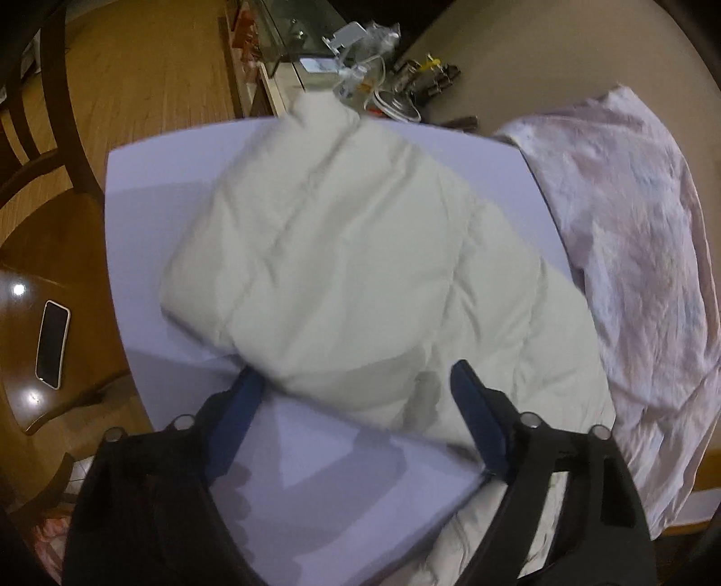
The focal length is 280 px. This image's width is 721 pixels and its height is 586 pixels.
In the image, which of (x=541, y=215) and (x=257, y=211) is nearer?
(x=257, y=211)

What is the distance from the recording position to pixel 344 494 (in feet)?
0.418

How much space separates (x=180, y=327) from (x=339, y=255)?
0.267ft

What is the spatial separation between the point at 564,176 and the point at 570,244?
0.327 feet

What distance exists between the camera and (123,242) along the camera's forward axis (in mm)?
102

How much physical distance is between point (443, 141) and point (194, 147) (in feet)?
0.707

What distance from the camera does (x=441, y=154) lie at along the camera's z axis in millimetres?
224

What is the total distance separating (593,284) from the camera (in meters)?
0.293

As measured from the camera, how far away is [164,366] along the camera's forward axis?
0.336 ft

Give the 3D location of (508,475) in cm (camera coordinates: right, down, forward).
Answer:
(4.4, 5.3, 6.0)

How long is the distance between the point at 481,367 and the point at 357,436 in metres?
0.086

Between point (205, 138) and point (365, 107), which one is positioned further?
point (365, 107)

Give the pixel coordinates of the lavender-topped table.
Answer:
(149, 189)

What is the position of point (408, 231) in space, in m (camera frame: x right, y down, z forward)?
(0.025, -0.031, 0.134)

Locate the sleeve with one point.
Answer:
[316,253]

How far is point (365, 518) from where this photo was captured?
0.422 ft

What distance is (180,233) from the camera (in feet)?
0.384

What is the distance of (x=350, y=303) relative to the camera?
0.116 metres
